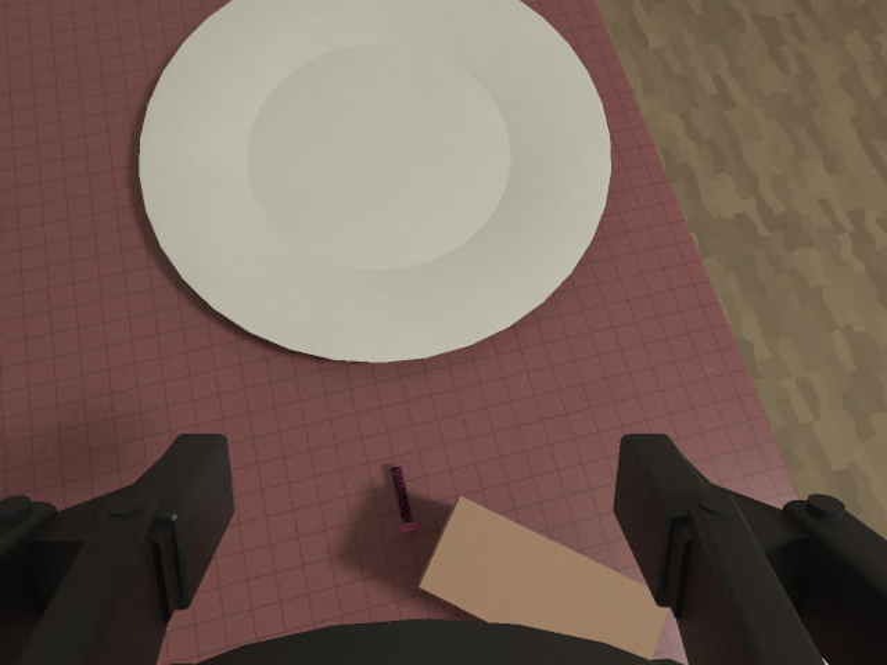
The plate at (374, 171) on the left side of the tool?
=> Yes.
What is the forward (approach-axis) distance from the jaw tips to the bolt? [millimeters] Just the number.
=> 180
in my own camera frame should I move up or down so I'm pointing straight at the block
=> down
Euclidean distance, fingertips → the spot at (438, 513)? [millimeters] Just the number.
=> 226
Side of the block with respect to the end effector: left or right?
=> right
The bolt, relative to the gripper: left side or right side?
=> left
